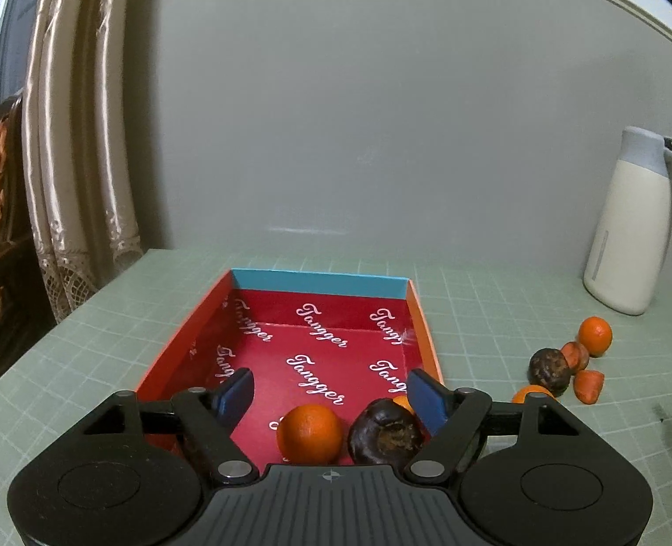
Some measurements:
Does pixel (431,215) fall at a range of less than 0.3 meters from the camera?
Nope
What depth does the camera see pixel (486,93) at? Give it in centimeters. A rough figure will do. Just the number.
38
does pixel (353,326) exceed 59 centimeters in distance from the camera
Nope
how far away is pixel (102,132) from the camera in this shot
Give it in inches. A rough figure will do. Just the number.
16
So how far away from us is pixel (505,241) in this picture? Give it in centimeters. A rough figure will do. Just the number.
46
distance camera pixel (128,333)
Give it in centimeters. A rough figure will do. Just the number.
28
